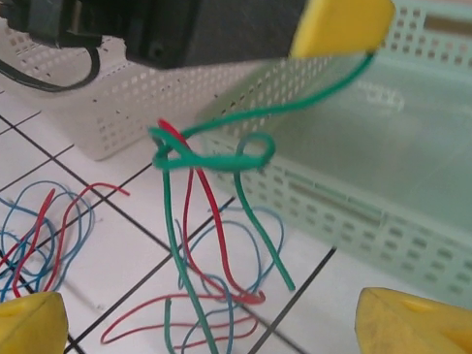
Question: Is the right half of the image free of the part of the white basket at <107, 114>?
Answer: yes

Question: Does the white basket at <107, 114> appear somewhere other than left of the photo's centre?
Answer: no

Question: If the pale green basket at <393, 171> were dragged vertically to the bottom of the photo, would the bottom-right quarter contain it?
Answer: yes

